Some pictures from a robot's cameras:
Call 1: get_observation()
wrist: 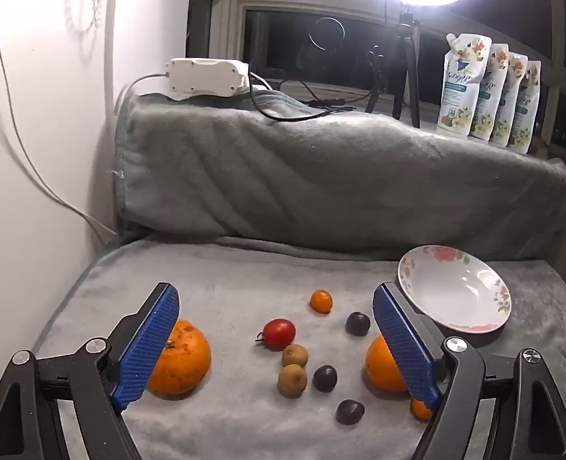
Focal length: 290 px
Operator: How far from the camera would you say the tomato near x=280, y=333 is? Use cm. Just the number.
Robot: 27.9
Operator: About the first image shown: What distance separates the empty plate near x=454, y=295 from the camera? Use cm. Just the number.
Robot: 35.5
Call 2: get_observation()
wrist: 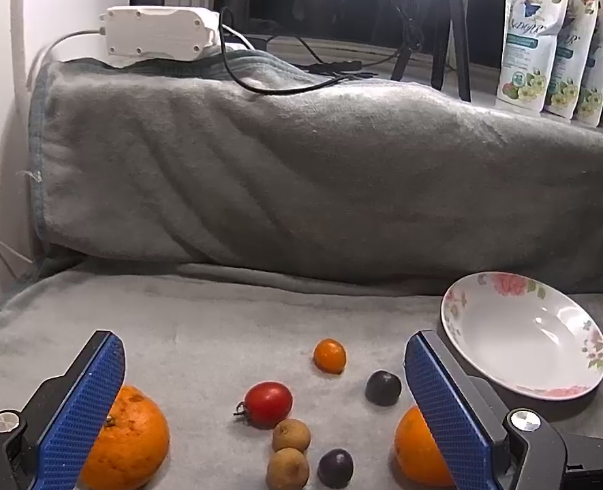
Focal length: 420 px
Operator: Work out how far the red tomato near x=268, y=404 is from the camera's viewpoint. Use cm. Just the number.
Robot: 27.4
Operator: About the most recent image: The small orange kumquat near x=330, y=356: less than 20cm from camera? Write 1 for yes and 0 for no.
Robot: 0
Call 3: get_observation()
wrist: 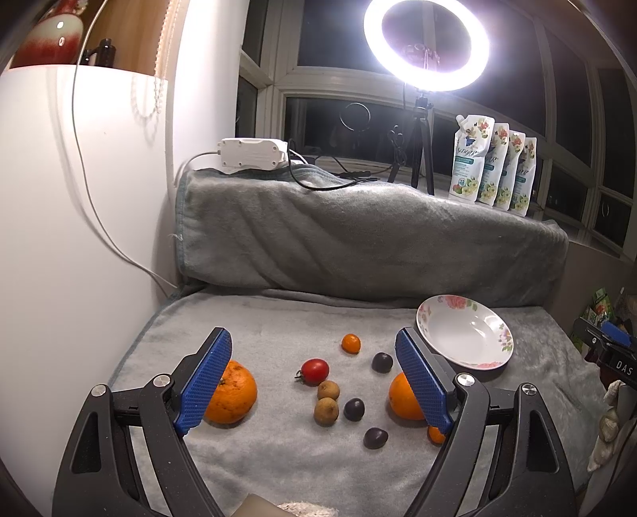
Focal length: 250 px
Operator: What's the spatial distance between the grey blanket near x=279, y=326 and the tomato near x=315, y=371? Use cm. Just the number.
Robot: 11.1
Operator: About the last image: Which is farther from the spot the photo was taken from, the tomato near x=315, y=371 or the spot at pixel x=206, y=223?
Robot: spot at pixel x=206, y=223
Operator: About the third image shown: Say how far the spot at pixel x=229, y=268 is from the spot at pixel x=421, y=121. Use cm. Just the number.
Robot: 46.2
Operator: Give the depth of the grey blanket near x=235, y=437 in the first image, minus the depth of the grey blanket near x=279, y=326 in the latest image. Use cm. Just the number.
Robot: -16.4
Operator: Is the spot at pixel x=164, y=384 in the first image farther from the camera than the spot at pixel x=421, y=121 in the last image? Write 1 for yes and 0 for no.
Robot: 0
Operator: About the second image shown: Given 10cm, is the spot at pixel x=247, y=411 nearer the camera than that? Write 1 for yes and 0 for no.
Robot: 0
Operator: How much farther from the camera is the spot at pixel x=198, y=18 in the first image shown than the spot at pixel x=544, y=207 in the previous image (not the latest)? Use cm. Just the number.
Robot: 35.8
